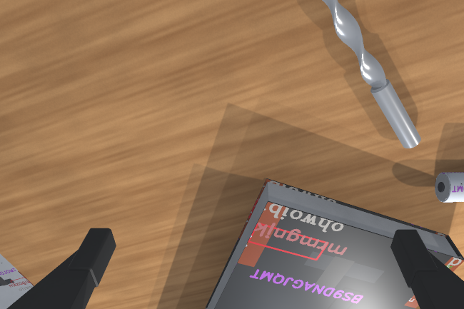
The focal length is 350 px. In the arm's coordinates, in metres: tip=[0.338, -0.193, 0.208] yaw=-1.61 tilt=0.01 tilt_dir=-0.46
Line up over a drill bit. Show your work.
Drill bit: at (372, 73)
Going straight down, the gripper lands at: (253, 108)
Error right in the image ≈ 0.069 m
Error up in the image ≈ 0.025 m
Image right, in the arm's axes = (cos(yaw), sin(yaw)) = (cos(-1.61), sin(-1.61)) = (-0.039, -0.999)
Image up, in the arm's axes = (-sin(yaw), cos(yaw)) = (0.999, -0.039)
Move = error right * image right + error up * image up = 0.069 * (-0.039, -0.999) + 0.025 * (0.999, -0.039) = (0.022, -0.070) m
Goal = tip + move = (0.338, -0.193) + (0.022, -0.070) = (0.360, -0.263) m
Distance to move = sqrt(0.022^2 + (-0.070)^2) = 0.073 m
Already lined up (within 0.02 m)? 0.073 >= 0.02, so no
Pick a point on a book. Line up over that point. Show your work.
Book: at (305, 290)
Going straight down, the gripper lands at: (253, 108)
Error right in the image ≈ 0.042 m
Error up in the image ≈ -0.142 m
Image right, in the arm's axes = (cos(yaw), sin(yaw)) = (cos(-1.61), sin(-1.61)) = (-0.039, -0.999)
Image up, in the arm's axes = (-sin(yaw), cos(yaw)) = (0.999, -0.039)
Move = error right * image right + error up * image up = 0.042 * (-0.039, -0.999) + (-0.142) * (0.999, -0.039) = (-0.143, -0.036) m
Goal = tip + move = (0.338, -0.193) + (-0.143, -0.036) = (0.195, -0.229) m
Distance to move = sqrt((-0.143)^2 + (-0.036)^2) = 0.147 m
Already lined up (within 0.02 m)? 0.147 >= 0.02, so no
